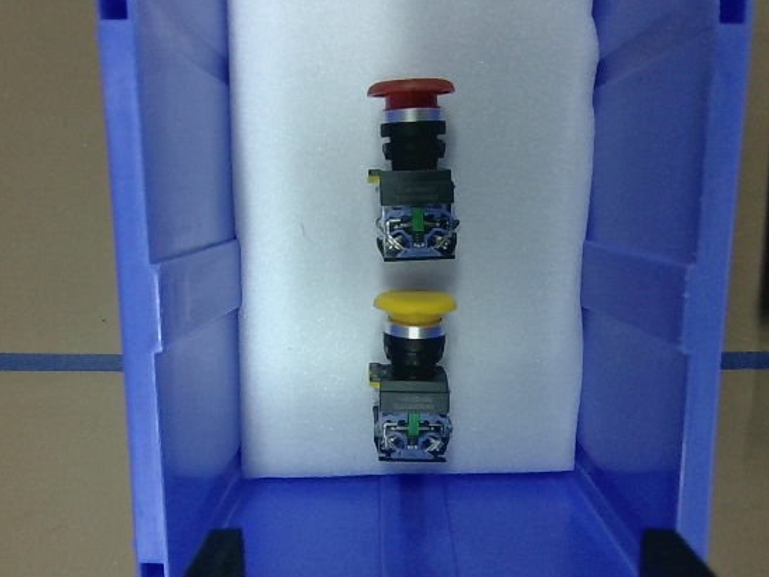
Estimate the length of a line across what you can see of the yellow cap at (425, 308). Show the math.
Real span ~ 3.4 cm
Endpoints: (380, 308), (454, 308)
Span in the image = 454 - 380 = 74 px
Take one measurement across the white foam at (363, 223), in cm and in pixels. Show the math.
Real span ~ 16.9 cm
Endpoints: (237, 223), (584, 223)
Span in the image = 584 - 237 = 347 px
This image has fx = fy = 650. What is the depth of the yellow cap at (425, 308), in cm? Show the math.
Distance from the camera = focal length * real span / span in the image = 650 * 3.4 / 74 = 29.9 cm
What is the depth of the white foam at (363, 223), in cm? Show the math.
Distance from the camera = focal length * real span / span in the image = 650 * 16.9 / 347 = 31.7 cm
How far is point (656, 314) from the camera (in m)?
0.23
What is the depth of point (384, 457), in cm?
30.9
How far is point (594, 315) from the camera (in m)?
0.31
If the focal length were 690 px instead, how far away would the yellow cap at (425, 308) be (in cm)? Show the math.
Distance from the camera = focal length * real span / span in the image = 690 * 3.4 / 74 = 31.7 cm
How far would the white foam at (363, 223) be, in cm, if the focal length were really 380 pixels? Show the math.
Distance from the camera = focal length * real span / span in the image = 380 * 16.9 / 347 = 18.5 cm
